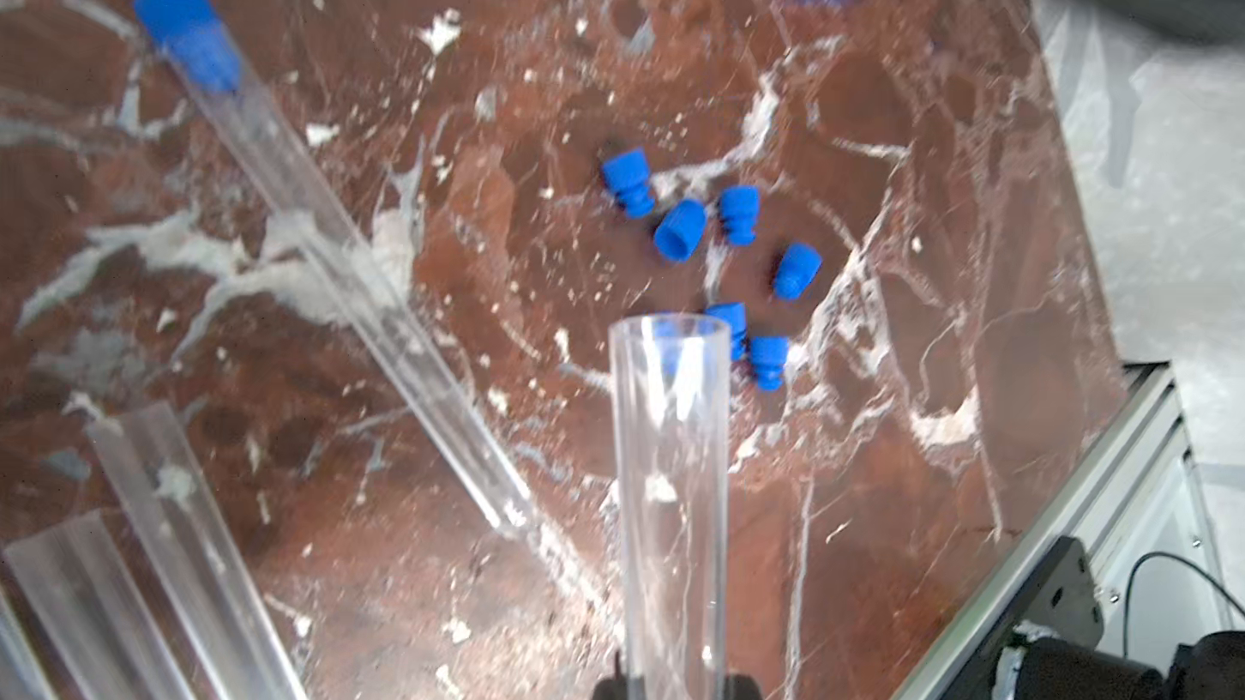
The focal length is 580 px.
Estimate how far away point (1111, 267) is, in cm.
48.8
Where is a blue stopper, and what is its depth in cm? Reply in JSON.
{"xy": [177, 14], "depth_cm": 13.9}
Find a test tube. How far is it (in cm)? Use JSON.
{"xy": [233, 99], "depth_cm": 15.2}
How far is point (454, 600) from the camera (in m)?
0.18
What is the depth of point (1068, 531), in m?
0.38
